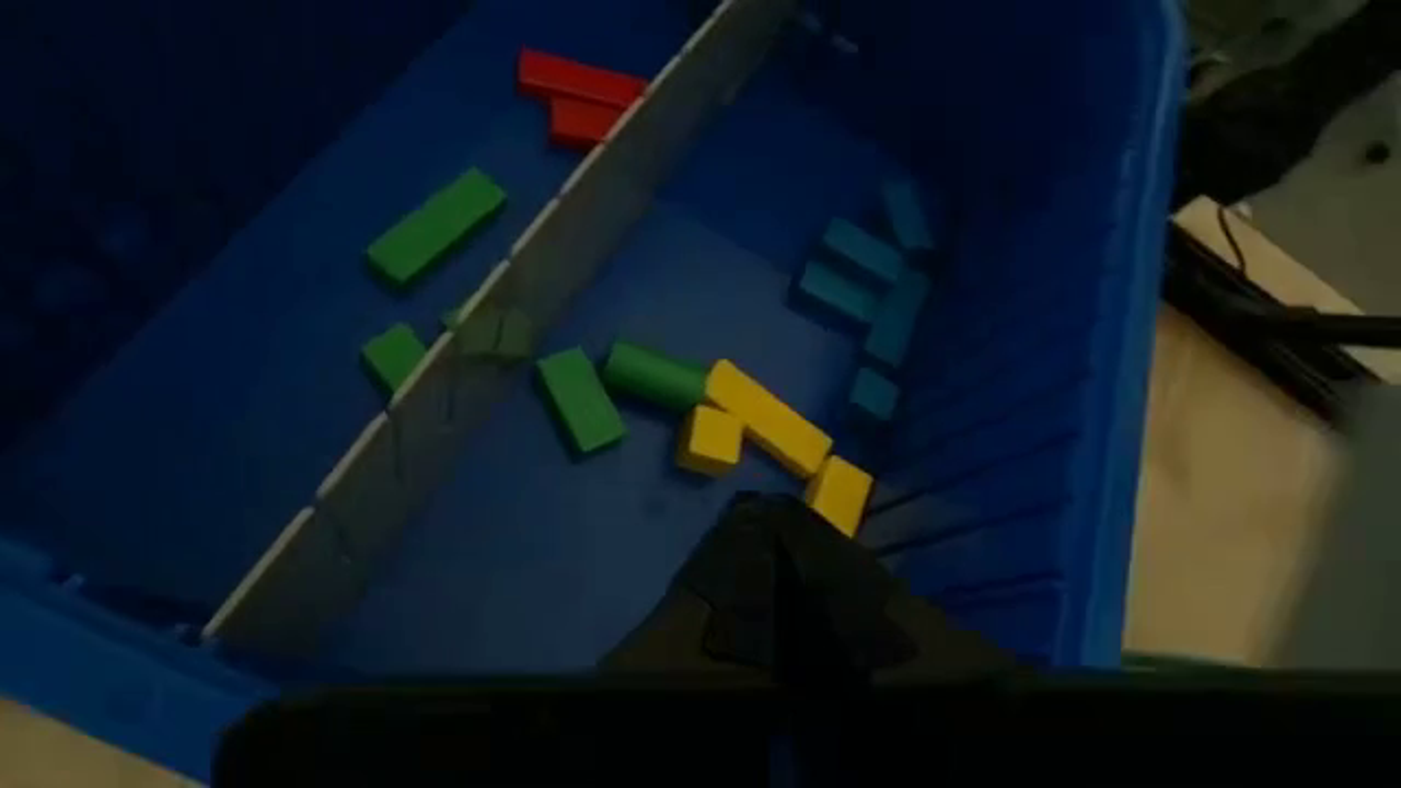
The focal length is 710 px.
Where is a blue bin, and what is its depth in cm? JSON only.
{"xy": [999, 99], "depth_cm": 47.2}
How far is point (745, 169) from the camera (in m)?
0.525
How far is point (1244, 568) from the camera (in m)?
0.546
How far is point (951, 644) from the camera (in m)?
0.062
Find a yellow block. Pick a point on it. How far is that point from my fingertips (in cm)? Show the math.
Where the fingertips would meet: at (770, 524), depth ≈ 11.0 cm
Yellow block: at (780, 430), depth ≈ 43.7 cm
Forward = object depth - fingertip depth = 43.7 - 11.0 = 32.7 cm
Right of the fingertips ≈ 3.6 cm
Down from the fingertips ≈ -0.1 cm
Total distance = √(forward² + right² + down²) = √(32.7² + 3.6² + (-0.1)²) = 32.9 cm
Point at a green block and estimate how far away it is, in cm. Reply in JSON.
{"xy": [406, 250], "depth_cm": 40.4}
